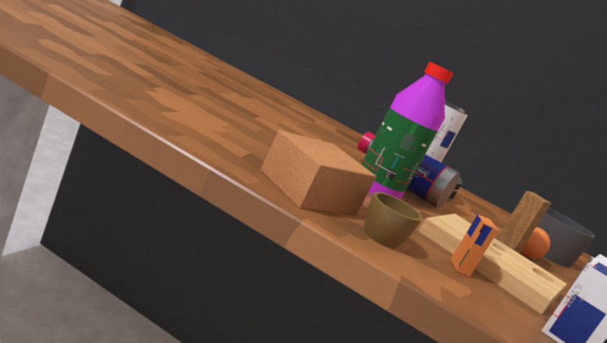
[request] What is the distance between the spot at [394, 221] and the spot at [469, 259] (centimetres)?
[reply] Roughly 9.2 cm.
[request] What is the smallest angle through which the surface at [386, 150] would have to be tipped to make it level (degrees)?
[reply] Roughly 90°.
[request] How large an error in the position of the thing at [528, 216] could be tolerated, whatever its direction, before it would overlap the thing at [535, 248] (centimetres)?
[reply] Roughly 3.5 cm.
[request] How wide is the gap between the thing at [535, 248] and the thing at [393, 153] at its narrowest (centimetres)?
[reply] Roughly 15.9 cm.
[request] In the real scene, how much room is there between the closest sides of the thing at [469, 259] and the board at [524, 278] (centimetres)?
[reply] Roughly 1.4 cm.
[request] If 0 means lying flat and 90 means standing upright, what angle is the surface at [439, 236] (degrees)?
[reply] Roughly 90°.
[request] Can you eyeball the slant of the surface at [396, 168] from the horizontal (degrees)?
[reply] Roughly 90°.
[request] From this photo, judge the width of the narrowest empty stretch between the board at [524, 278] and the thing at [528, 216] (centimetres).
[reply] Roughly 0.9 cm.
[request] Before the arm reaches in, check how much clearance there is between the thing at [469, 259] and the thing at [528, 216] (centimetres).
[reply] Roughly 11.7 cm.
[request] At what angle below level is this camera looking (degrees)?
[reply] Roughly 16°.
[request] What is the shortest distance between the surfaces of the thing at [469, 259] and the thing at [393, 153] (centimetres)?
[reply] Roughly 12.1 cm.
